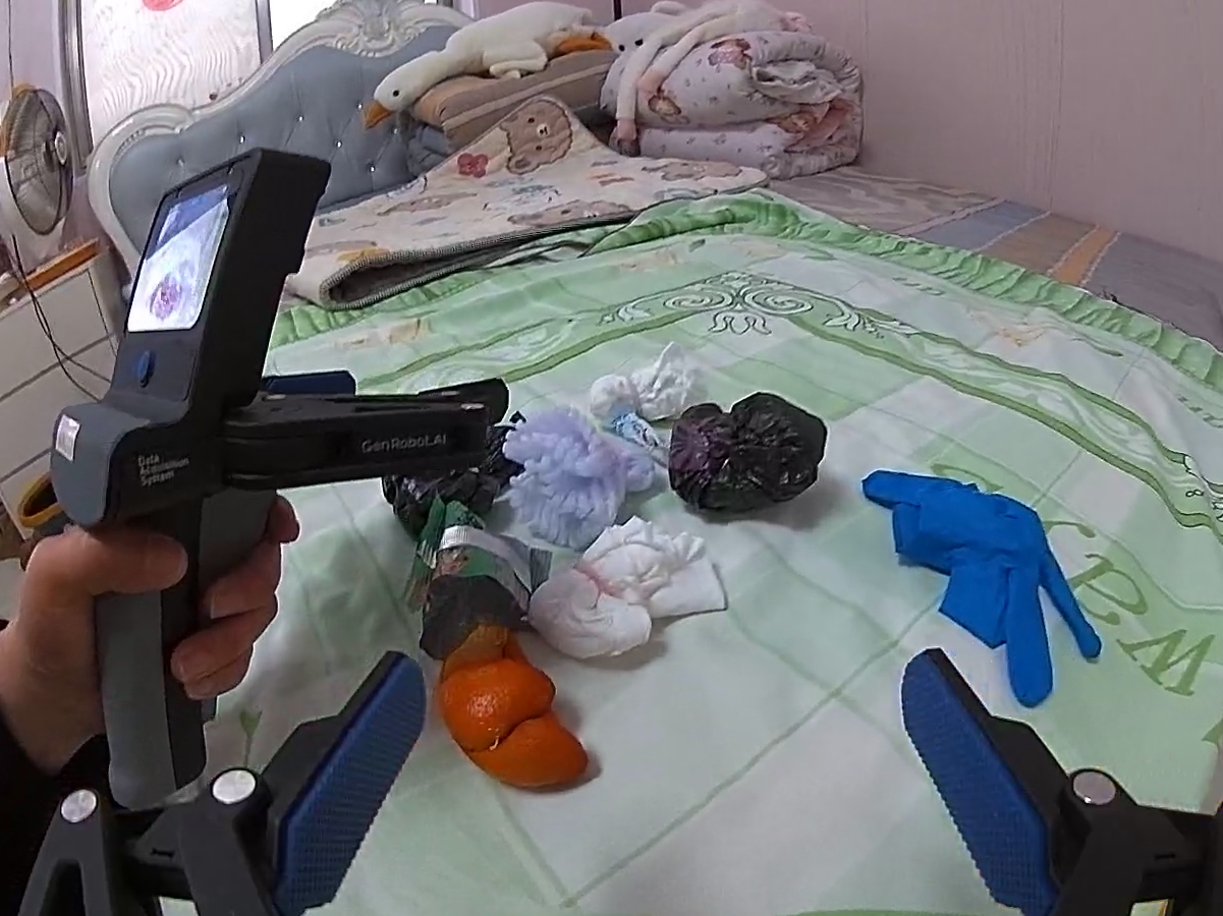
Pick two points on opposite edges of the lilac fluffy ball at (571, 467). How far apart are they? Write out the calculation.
True span ≈ 6.1 cm
Edges: (522, 517), (603, 436)
Span in the image = √((603 − 522)² + (517 − 436)²) = 115 px
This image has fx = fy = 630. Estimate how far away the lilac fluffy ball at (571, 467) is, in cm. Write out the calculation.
Distance = focal length × true span / span in the image = 630 × 6.1 / 115 = 33.4 cm
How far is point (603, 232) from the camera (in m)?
0.882
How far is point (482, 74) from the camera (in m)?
1.505
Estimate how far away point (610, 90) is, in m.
1.520
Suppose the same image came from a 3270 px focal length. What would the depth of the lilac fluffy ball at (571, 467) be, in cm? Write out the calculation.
Distance = focal length × true span / span in the image = 3270 × 6.1 / 115 = 173.5 cm
